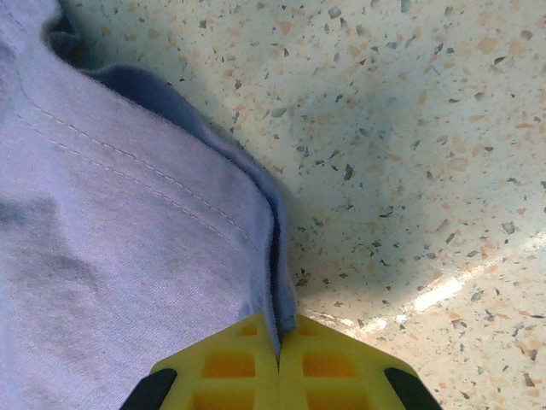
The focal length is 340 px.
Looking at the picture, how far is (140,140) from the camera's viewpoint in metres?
0.098

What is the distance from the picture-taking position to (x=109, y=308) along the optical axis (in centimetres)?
11.6

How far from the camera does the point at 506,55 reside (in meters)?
0.081

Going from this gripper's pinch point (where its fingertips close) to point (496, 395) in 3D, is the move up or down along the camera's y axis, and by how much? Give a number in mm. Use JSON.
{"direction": "down", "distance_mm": 22}

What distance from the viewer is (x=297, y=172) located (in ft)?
0.315

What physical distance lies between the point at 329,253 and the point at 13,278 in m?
0.110

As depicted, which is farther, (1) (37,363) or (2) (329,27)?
(1) (37,363)

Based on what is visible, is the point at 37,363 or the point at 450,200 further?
the point at 37,363

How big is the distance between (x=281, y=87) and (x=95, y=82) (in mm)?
52

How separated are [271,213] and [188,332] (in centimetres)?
5.2

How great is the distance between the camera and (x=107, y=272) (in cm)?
11.2

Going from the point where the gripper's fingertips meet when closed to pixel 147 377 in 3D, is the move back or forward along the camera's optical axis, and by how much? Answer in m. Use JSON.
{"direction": "back", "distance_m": 0.032}

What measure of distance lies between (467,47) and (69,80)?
10.6 centimetres

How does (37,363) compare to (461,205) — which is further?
(37,363)

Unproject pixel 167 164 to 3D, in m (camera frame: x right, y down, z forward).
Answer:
(-0.032, -0.013, 0.099)

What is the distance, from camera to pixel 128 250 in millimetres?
108

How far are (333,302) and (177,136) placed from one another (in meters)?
0.068

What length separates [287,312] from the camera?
0.280 ft

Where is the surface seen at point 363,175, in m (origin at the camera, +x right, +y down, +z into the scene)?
(0.025, -0.009, 0.093)

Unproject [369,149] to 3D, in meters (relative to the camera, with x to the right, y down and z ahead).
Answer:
(0.026, -0.016, 0.091)

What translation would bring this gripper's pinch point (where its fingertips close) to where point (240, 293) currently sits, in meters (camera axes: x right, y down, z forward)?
(-0.012, -0.008, 0.013)

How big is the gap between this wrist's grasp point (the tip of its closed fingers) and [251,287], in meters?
0.017

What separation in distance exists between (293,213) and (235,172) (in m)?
0.021

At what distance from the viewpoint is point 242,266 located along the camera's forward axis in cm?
10.4

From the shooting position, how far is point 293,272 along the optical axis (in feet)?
0.337
